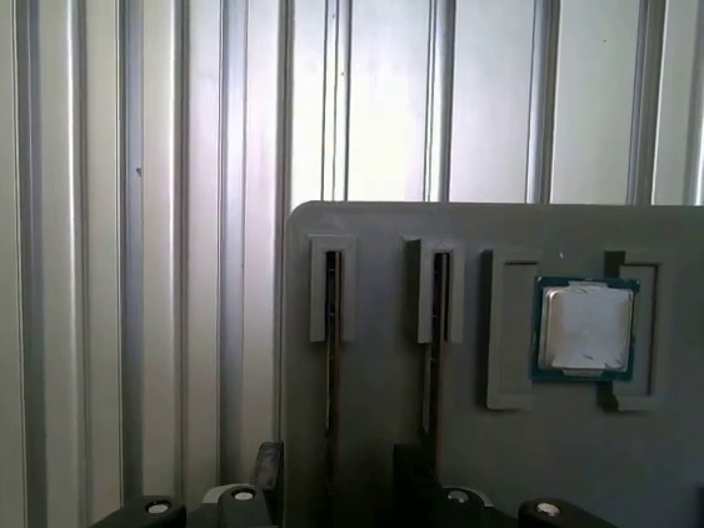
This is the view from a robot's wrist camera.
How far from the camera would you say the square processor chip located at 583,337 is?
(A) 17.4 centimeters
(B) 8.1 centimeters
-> A
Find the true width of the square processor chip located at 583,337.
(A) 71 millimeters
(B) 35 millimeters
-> B
